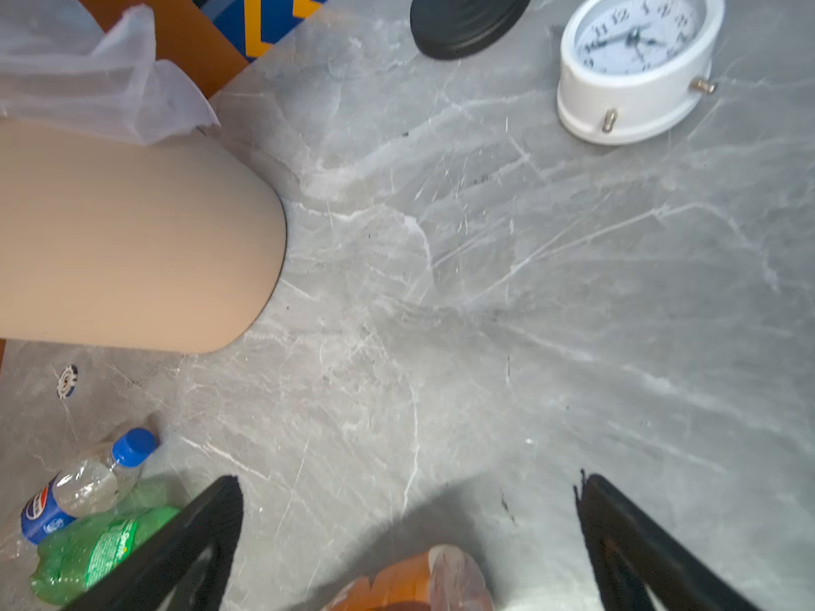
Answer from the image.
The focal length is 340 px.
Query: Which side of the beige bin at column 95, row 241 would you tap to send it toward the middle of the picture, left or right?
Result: left
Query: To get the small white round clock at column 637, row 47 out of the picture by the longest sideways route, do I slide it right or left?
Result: left
